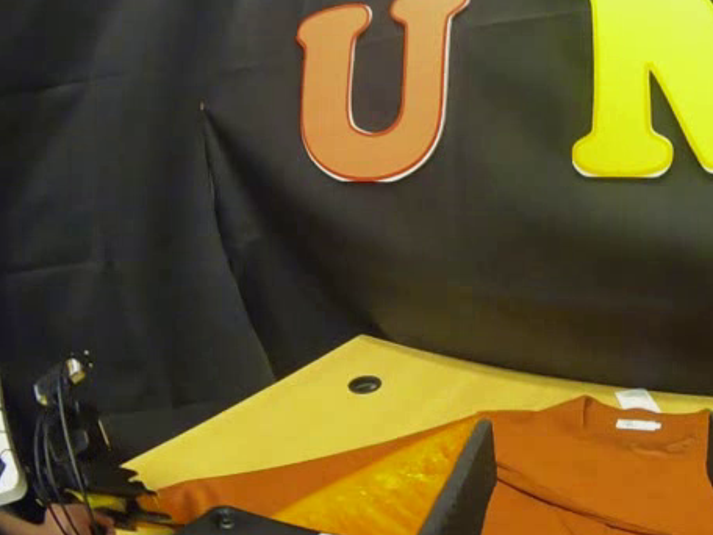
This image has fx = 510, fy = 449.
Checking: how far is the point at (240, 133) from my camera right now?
Around 91.9 centimetres.
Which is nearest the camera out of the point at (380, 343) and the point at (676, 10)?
The point at (676, 10).
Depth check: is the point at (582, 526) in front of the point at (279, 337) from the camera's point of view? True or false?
True.
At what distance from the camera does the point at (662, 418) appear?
Around 52.3 centimetres.
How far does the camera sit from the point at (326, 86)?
Around 75.0 centimetres.
